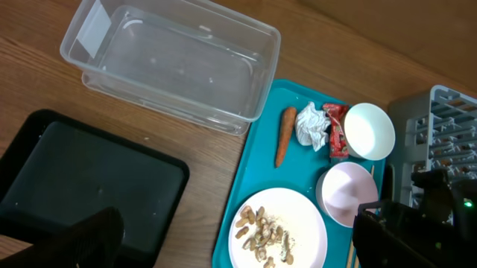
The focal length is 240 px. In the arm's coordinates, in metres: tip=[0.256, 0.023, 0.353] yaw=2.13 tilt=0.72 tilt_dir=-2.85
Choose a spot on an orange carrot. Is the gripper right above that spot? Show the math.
Orange carrot: pixel (288, 115)
Going straight down, the gripper lands at: (192, 198)
Error right in the image: about 0.180 m
Error up in the image: about 0.161 m
Image right, in the arm's axes = (cos(yaw), sin(yaw)) = (cos(2.13), sin(2.13)) = (-0.531, 0.848)
Image up, in the arm's axes = (-sin(yaw), cos(yaw)) = (-0.848, -0.531)
Move = error right * image right + error up * image up = 0.180 * (-0.531, 0.848) + 0.161 * (-0.848, -0.531) = (-0.232, 0.067) m
New position = tip + move = (0.256, 0.023) + (-0.232, 0.067) = (0.024, 0.090) m
Length of the move = sqrt((-0.232)^2 + 0.067^2) = 0.241 m
Lined up (within 0.02 m)? 0.241 >= 0.02, so no
